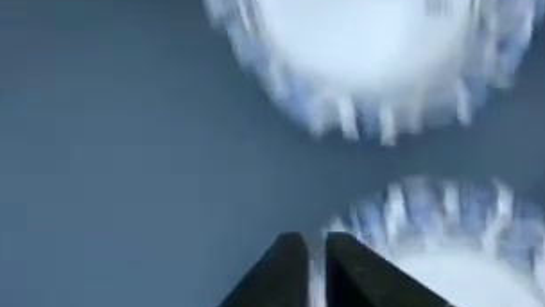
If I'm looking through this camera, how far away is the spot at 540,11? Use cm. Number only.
31

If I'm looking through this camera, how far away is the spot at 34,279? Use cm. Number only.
30

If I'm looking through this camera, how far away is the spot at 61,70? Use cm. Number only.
33

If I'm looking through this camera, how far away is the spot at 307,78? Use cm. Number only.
33

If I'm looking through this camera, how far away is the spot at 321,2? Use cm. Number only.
34

